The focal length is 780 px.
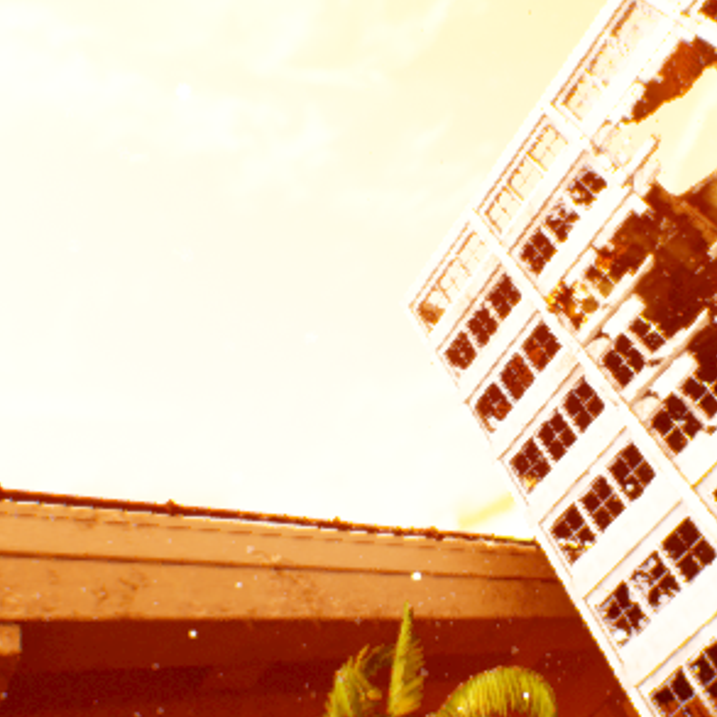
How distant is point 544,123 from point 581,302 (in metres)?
6.99

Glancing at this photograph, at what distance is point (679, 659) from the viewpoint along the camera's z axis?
64.8 ft

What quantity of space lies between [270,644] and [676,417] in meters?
14.1

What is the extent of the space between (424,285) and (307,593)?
1512 cm

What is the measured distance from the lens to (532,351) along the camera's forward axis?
2891 centimetres

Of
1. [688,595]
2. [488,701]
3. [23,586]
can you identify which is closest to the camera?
[488,701]

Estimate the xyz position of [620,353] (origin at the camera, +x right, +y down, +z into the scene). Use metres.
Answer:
(9.10, -0.16, 25.80)

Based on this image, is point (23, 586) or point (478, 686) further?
point (23, 586)

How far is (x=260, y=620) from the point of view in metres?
20.7

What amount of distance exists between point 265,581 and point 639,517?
1065cm

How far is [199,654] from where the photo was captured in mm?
20837

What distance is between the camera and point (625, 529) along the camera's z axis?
21971 millimetres

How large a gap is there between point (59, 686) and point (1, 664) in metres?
3.98

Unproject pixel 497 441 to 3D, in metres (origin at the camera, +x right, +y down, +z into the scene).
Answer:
(5.07, 2.98, 27.22)

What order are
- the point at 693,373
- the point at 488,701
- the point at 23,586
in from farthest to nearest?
the point at 693,373 > the point at 23,586 > the point at 488,701

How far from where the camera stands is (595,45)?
27854 millimetres

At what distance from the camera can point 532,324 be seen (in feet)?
89.6

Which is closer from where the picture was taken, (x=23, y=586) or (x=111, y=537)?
(x=23, y=586)

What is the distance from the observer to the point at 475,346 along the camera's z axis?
29515 millimetres

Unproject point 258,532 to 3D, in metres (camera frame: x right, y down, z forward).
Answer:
(-2.58, 4.89, 22.58)

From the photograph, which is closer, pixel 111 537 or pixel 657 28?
pixel 111 537

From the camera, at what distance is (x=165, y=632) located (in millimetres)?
19713

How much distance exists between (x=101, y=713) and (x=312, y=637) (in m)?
5.38
